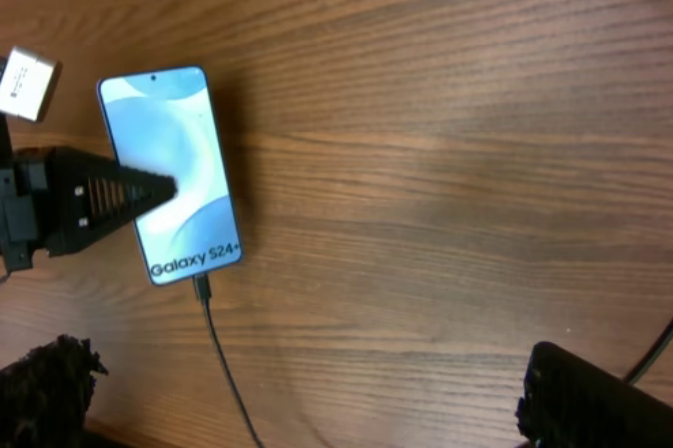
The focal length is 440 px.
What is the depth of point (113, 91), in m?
0.30
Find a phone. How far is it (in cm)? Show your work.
Position in the image: (155, 102)
Endpoints: (148, 73), (202, 273)
Apparent span = √((202 - 148)² + (273 - 73)²) = 207 px
Physical span ≈ 15.4 cm
Depth = focal length · physical span / apparent span = 440 · 15.4 / 207 = 32.7 cm
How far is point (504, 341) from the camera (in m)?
0.34
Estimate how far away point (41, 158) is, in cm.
25.8
